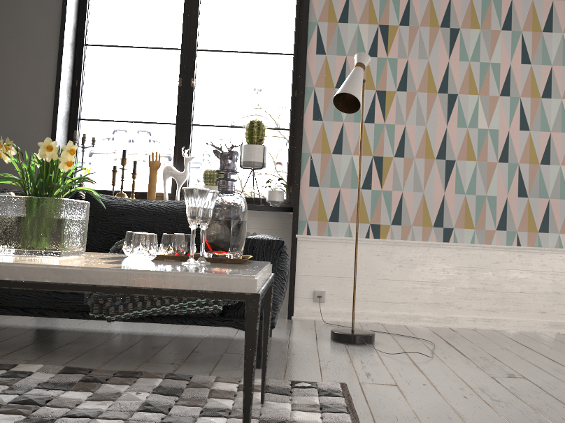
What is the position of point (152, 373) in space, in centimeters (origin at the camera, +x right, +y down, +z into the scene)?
(-53, 65, 255)

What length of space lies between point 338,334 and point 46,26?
3.11 m

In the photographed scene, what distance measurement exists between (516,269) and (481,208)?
0.49 meters

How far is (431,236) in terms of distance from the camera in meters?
4.44

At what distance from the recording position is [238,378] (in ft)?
8.32

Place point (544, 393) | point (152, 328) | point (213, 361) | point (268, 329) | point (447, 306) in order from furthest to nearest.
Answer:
1. point (447, 306)
2. point (152, 328)
3. point (213, 361)
4. point (544, 393)
5. point (268, 329)

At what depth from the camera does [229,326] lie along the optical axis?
9.12 feet

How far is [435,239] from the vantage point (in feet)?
14.5

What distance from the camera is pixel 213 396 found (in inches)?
89.1

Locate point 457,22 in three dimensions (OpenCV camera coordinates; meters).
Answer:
(1.29, -1.39, 4.48)

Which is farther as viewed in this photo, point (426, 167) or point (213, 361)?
point (426, 167)

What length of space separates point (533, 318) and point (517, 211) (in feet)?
2.50

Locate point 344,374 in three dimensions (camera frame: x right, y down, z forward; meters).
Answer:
(0.27, 0.72, 2.77)

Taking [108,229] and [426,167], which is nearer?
[108,229]

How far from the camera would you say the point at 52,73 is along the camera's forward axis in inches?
180

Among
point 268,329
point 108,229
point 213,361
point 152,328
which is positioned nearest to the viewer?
point 268,329

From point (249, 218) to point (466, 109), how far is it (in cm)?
181

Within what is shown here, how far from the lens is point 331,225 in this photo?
14.6 feet

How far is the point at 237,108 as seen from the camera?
35719mm

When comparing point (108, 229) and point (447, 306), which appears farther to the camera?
point (447, 306)

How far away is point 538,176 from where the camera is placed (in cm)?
442

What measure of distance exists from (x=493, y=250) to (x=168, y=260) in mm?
3077

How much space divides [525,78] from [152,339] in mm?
3168
